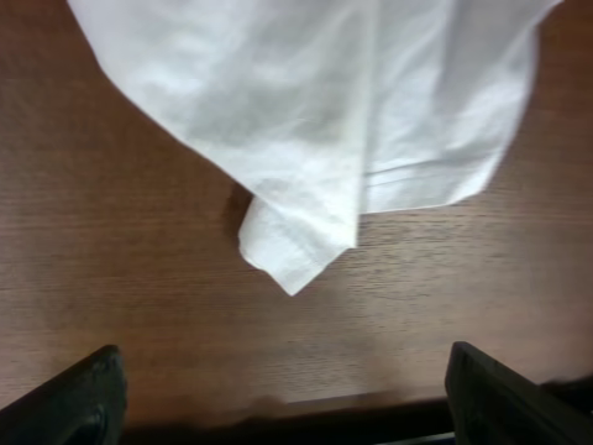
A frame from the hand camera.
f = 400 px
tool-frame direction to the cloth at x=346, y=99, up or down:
up
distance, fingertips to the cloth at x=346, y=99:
11 cm
